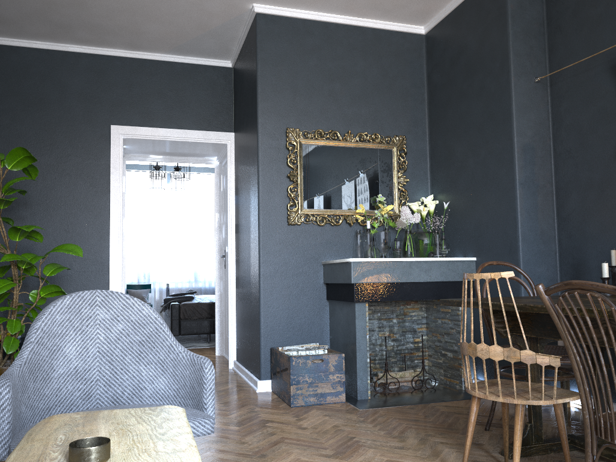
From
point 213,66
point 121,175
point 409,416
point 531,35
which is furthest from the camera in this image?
point 213,66

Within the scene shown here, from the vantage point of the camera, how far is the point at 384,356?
4278 mm

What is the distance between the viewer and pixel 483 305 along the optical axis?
2.29 meters

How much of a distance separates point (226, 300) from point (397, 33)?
321 cm

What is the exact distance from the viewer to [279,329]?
409 centimetres

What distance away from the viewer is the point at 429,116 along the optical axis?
4593 mm

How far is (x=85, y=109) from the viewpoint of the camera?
4871 mm

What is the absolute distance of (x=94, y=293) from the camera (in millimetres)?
1920

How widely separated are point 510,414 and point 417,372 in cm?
89

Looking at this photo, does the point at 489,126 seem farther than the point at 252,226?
No

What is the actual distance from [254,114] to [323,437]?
256 centimetres

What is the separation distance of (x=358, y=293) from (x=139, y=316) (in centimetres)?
198

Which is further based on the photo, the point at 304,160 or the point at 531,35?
the point at 304,160

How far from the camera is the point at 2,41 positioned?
4699mm

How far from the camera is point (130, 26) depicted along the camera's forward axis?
4.53 m

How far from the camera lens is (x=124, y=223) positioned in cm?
579

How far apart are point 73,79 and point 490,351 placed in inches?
174

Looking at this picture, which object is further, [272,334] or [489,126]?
[272,334]

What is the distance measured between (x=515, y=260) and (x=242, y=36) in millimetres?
2991

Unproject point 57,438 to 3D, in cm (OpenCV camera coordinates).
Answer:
(-47, 37, 100)

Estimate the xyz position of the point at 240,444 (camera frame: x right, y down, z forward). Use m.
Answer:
(-0.34, 1.04, 2.71)

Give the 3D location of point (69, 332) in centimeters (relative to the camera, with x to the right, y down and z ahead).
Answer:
(-81, 32, 182)

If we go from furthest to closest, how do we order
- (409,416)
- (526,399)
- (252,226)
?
1. (252,226)
2. (409,416)
3. (526,399)
